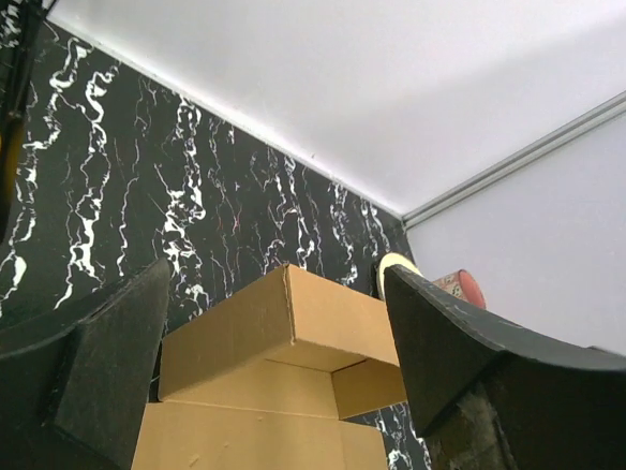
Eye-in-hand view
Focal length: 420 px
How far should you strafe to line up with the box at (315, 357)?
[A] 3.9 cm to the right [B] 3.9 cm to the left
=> A
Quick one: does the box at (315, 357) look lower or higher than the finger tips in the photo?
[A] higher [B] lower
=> B
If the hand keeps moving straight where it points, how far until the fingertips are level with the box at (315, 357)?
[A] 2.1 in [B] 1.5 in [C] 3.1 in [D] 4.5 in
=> D
